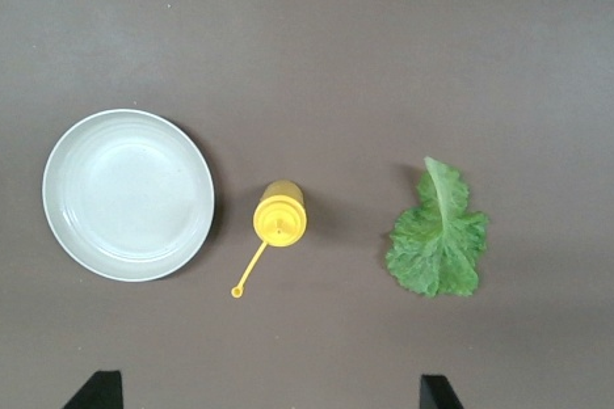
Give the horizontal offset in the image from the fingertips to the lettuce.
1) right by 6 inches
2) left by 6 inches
1
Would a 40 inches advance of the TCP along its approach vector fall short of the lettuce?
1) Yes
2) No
2
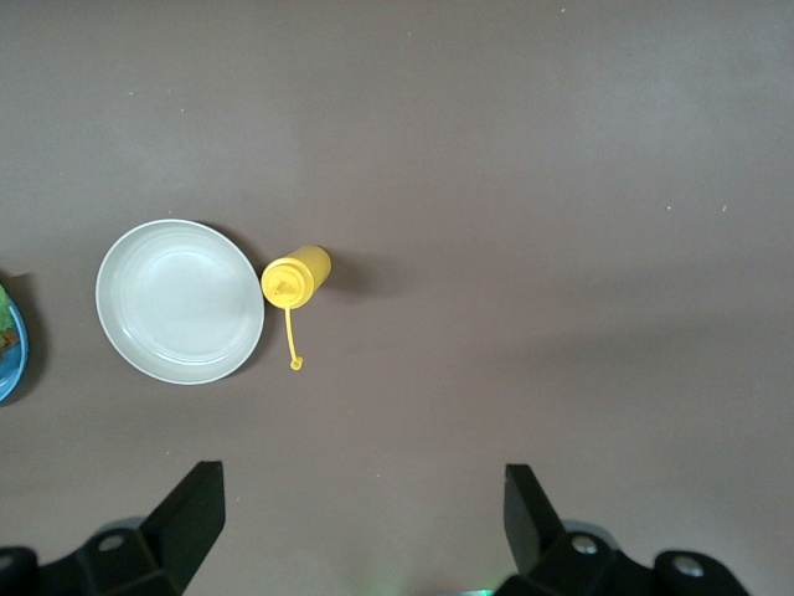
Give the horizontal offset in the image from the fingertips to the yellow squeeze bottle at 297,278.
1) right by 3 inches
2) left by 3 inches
2
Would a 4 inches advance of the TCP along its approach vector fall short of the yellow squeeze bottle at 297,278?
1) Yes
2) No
1
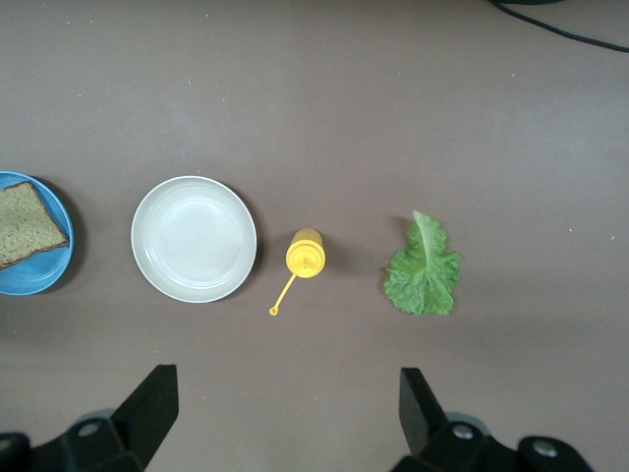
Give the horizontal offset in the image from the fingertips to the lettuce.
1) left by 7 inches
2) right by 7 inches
2
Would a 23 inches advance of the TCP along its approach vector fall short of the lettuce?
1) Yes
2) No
2
